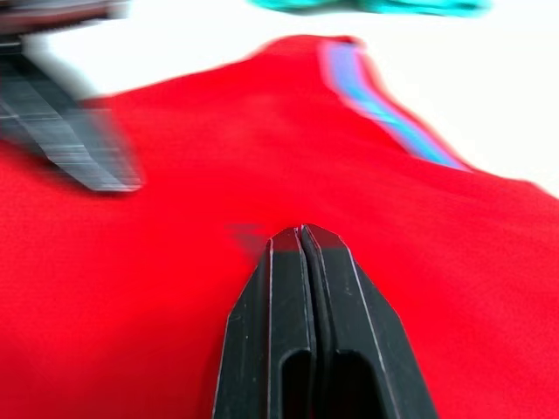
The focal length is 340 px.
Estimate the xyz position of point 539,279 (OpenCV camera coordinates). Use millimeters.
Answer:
(78, 22, 101)

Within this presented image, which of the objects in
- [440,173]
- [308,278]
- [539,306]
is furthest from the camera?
[440,173]

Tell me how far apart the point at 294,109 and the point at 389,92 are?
0.184ft

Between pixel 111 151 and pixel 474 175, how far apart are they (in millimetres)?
139

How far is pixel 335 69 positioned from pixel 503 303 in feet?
0.51

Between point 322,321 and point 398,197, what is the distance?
0.08 meters

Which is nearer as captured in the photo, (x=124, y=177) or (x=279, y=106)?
(x=124, y=177)

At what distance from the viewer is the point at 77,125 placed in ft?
0.38

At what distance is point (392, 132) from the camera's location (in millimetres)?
160

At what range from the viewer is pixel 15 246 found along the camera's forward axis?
0.323 feet

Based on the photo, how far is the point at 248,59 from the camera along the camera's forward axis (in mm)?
201

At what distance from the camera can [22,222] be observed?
0.341 feet

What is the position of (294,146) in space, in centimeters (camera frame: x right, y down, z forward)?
(0.6, -2.6, 14.8)

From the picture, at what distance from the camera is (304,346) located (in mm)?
56

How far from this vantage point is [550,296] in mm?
97

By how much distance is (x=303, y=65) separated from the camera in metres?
0.20

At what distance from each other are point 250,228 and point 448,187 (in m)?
0.08

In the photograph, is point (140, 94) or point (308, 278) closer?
point (308, 278)

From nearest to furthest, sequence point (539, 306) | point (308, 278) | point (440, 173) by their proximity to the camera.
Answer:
point (308, 278), point (539, 306), point (440, 173)

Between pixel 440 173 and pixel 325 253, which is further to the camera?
pixel 440 173

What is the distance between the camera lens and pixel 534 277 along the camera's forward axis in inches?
4.01

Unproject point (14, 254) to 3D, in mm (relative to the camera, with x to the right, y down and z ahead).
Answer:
(-76, 14, 96)

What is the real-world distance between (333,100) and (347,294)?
13.7 centimetres
